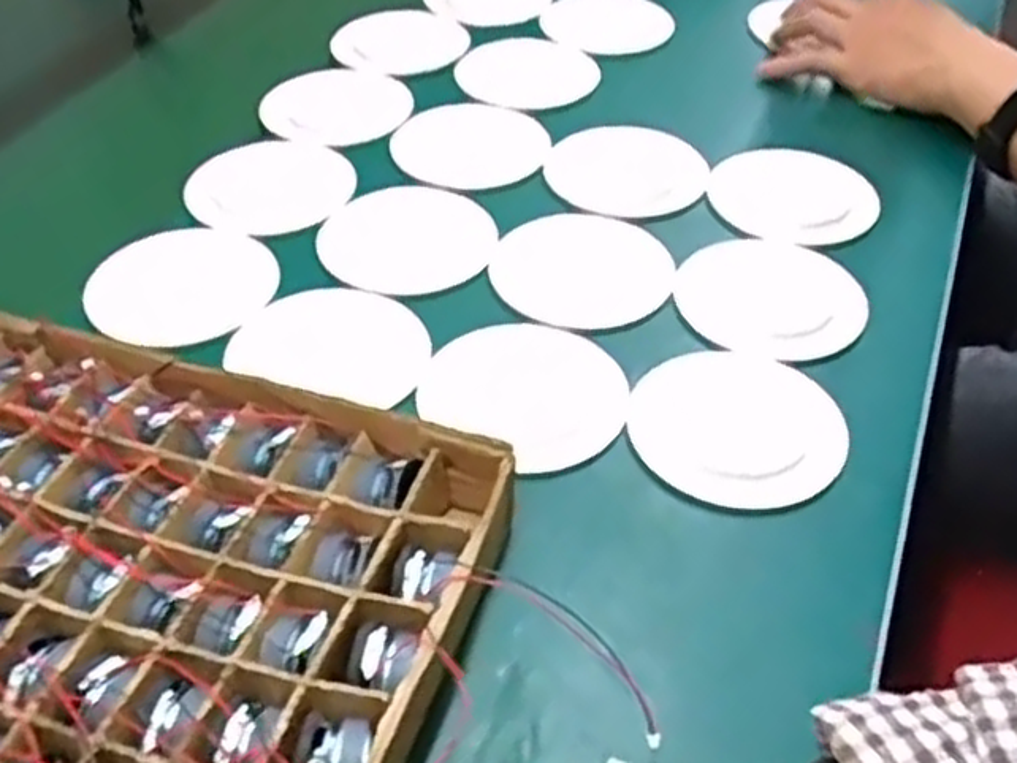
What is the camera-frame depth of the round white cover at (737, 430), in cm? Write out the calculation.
Edge pixels: (626, 430), (849, 430)
Real span parallel to the image plane ≈ 10.8 cm
Span in the image = 849 − 626 = 223 px
Focal length ≈ 1050 px
Distance from the camera = focal length × real span / span in the image = 1050 × 10.8 / 223 = 50.9 cm
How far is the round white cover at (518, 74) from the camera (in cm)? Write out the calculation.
Edge pixels: (456, 64), (597, 87)
Real span parallel to the image plane ≈ 10.6 cm
Span in the image = √((597 − 456)² + (87 − 64)²) = 143 px
Distance from the camera = focal length × real span / span in the image = 1050 × 10.6 / 143 = 77.8 cm
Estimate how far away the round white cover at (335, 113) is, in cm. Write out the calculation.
Edge pixels: (258, 108), (413, 108)
Real span parallel to the image plane ≈ 10.7 cm
Span in the image = 413 − 258 = 155 px
Distance from the camera = focal length × real span / span in the image = 1050 × 10.7 / 155 = 72.5 cm
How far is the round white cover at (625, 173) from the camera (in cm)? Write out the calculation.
Edge pixels: (545, 161), (707, 183)
Real span parallel to the image plane ≈ 10.5 cm
Span in the image = √((707 − 545)² + (183 − 161)²) = 163 px
Distance from the camera = focal length × real span / span in the image = 1050 × 10.5 / 163 = 67.6 cm
